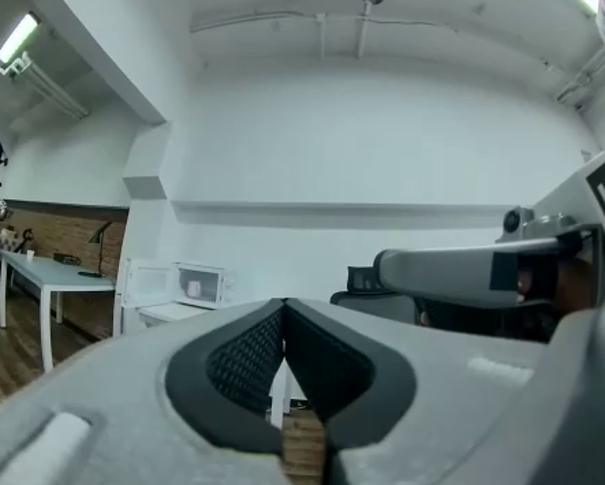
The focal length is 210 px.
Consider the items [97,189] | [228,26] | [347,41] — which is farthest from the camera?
[97,189]

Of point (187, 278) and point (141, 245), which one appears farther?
point (141, 245)

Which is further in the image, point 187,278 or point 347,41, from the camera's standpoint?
point 347,41

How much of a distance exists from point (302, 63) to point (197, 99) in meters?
1.154

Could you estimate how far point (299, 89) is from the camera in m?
1.540

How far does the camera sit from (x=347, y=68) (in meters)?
1.552

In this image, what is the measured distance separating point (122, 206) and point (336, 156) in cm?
202.1

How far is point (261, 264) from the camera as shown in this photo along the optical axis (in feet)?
5.045

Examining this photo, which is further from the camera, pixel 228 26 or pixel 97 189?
pixel 97 189

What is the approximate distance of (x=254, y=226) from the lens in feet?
5.159

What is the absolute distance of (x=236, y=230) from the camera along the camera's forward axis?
1.575m

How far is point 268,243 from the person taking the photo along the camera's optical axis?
1552 millimetres

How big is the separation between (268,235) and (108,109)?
2.929m

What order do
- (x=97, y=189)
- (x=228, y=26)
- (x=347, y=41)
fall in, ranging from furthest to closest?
(x=97, y=189) > (x=347, y=41) > (x=228, y=26)

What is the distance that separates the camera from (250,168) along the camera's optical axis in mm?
1456

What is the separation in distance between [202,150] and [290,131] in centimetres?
76.8

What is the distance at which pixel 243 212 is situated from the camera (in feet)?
5.208

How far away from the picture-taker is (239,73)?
1.606 m

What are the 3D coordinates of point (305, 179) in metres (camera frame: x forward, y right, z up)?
(1.422, 0.022, 0.448)

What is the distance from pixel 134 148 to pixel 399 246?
2.355m

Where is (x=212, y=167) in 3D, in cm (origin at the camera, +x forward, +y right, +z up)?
(147.9, -72.7, 58.6)

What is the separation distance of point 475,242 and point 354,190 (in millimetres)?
1141

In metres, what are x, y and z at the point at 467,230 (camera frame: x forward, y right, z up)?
(1.473, 1.361, 0.045)
